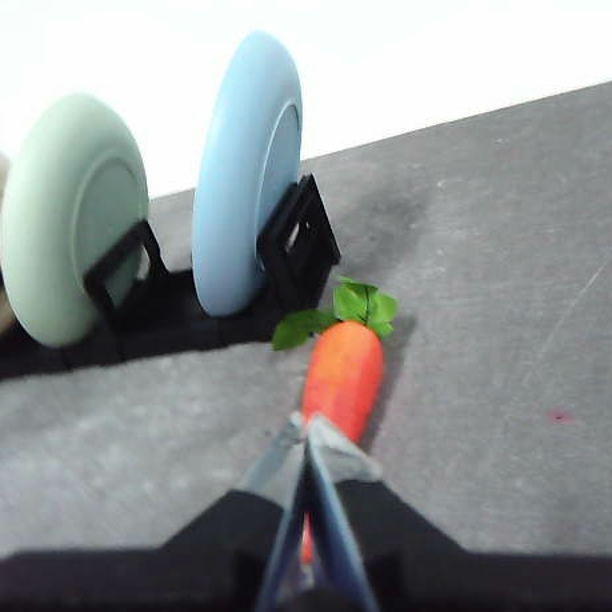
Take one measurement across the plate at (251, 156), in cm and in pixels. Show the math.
Real size ≈ 17.7 cm
Edge pixels: (212, 315), (280, 45)
Apparent size = √((280 - 212)² + (315 - 45)²) = 278 px
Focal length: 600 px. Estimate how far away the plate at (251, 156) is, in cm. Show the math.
Distance from the camera = focal length · real size / apparent size = 600 · 17.7 / 278 = 38.2 cm
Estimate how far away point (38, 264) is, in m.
0.399
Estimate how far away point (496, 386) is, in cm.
32.3
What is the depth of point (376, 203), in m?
0.587
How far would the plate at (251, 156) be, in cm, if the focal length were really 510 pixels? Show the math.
Distance from the camera = focal length · real size / apparent size = 510 · 17.7 / 278 = 32.5 cm
